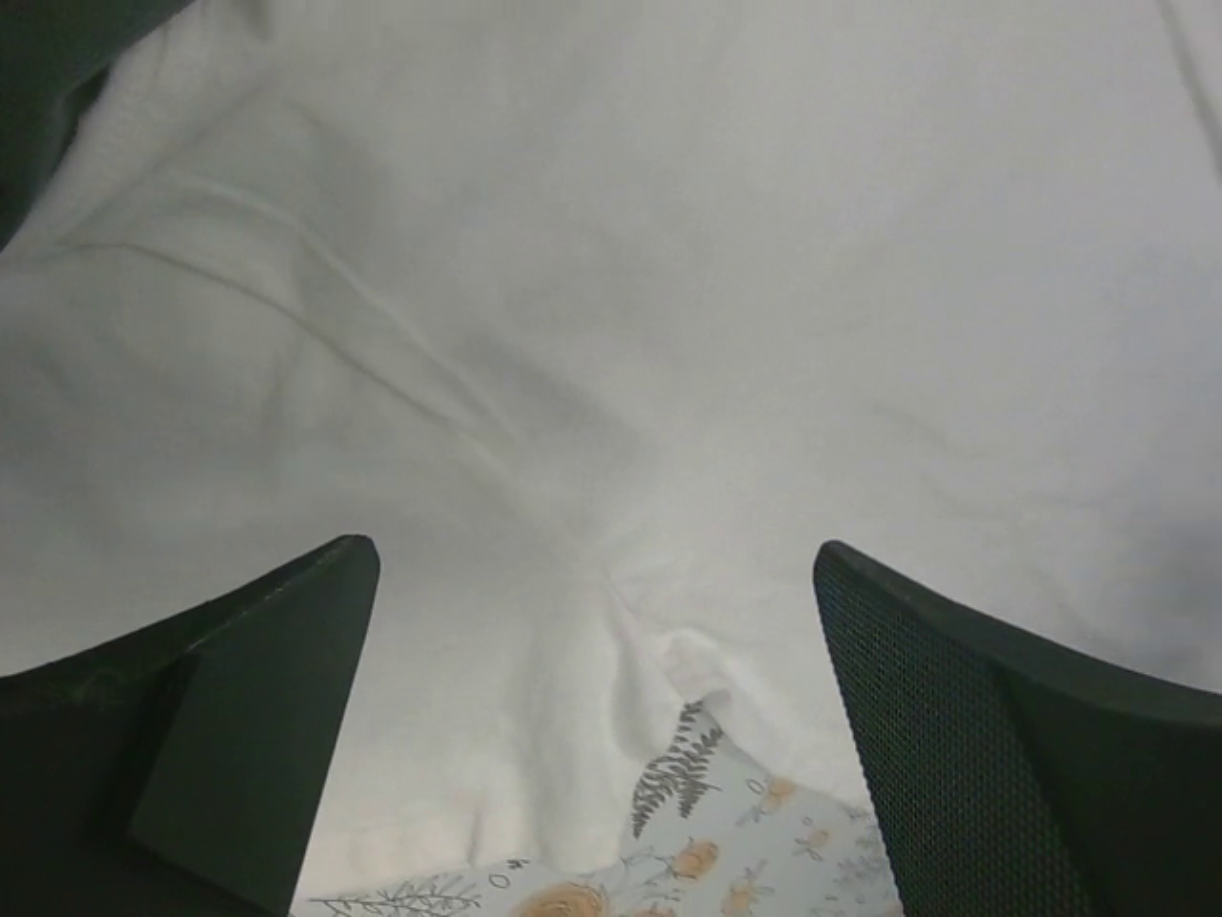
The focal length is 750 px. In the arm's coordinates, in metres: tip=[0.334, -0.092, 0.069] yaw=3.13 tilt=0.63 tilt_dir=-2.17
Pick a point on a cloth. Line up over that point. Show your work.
Cloth: pixel (604, 306)
Spot straight below the gripper: (515, 467)
Gap right in the picture ≈ 0.024 m
Gap up in the picture ≈ 0.040 m
Picture right, in the arm's axes = (cos(yaw), sin(yaw)) = (cos(3.13), sin(3.13)) = (-1.000, 0.012)
Picture up, in the arm's axes = (-sin(yaw), cos(yaw)) = (-0.012, -1.000)
Move = gap right · picture right + gap up · picture up = 0.024 · (-1.000, 0.012) + 0.040 · (-0.012, -1.000) = (-0.024, -0.040) m
Target = tip + move = (0.334, -0.092) + (-0.024, -0.040) = (0.310, -0.132) m
Distance to move = √((-0.024)² + (-0.040)²) = 0.047 m
Lined up before the move (within 0.02 m)? 0.047 ≥ 0.02, so no
